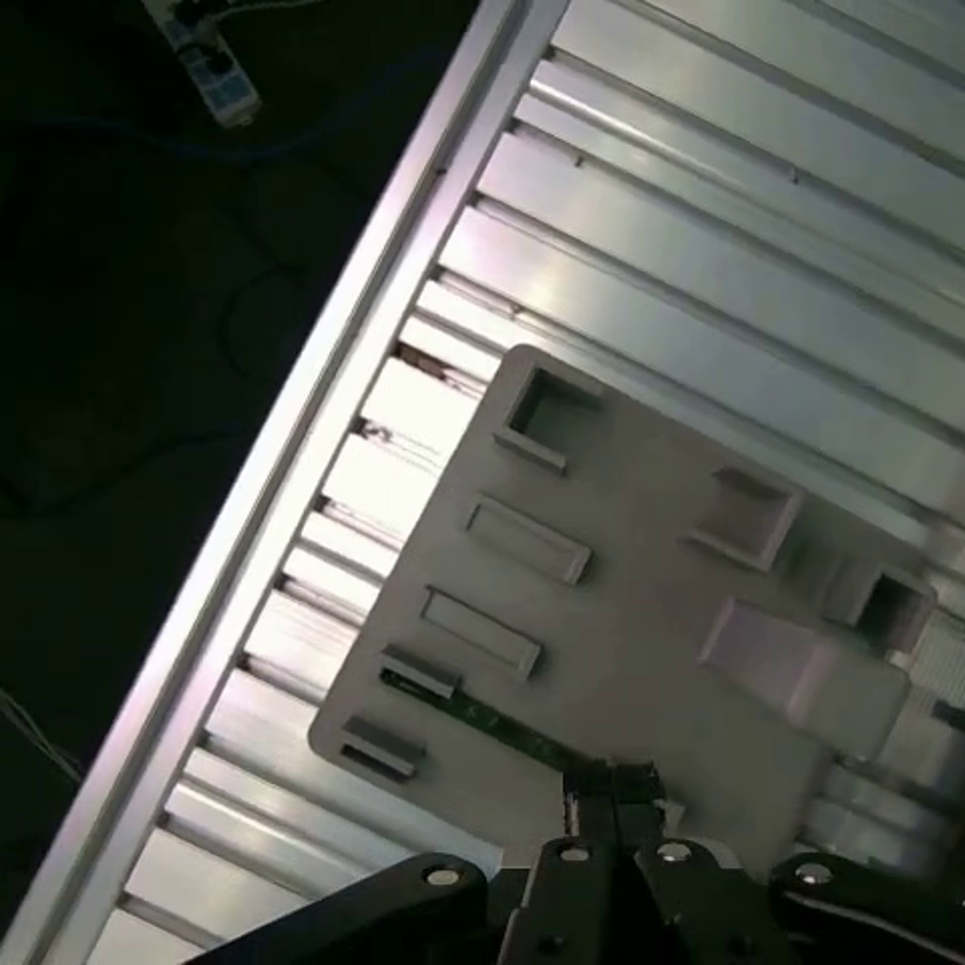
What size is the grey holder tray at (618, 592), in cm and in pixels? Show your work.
Real size: about 21.6 cm
Opposite edges: (407, 542), (826, 764)
Size in the image = sqrt((826 - 407)^2 + (764 - 542)^2) = 474 px
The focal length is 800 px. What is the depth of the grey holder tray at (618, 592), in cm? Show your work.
Distance from the camera = focal length * real size / size in the image = 800 * 21.6 / 474 = 36.5 cm
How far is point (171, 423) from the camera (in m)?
1.173
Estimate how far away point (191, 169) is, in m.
1.185
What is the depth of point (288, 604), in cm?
36.3
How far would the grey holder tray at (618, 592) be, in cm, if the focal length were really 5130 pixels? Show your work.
Distance from the camera = focal length * real size / size in the image = 5130 * 21.6 / 474 = 233.8 cm
